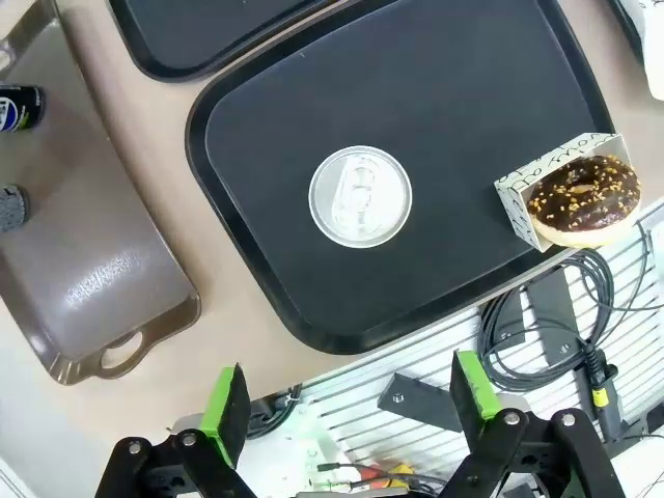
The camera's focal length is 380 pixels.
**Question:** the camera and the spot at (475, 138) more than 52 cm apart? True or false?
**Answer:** false

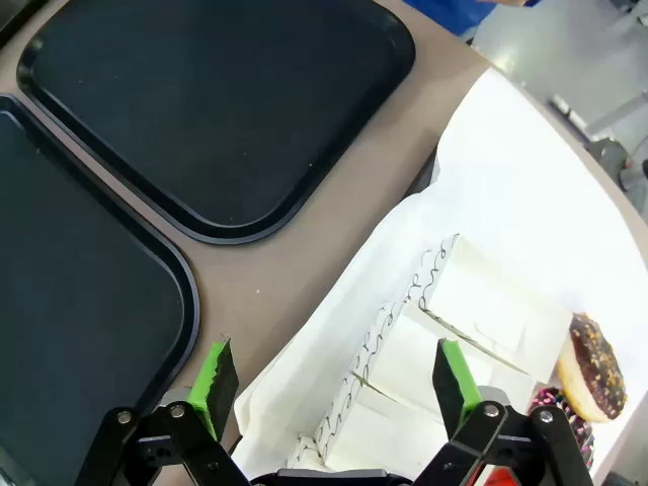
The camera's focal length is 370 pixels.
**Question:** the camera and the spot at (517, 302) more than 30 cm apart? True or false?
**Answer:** false

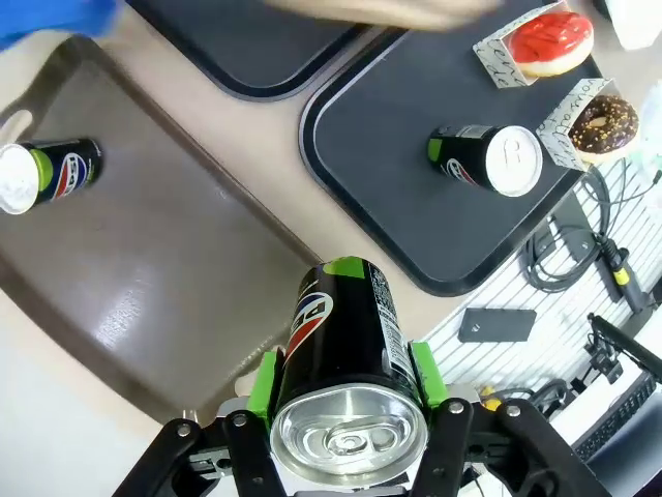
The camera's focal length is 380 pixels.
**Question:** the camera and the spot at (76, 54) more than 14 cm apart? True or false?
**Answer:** true

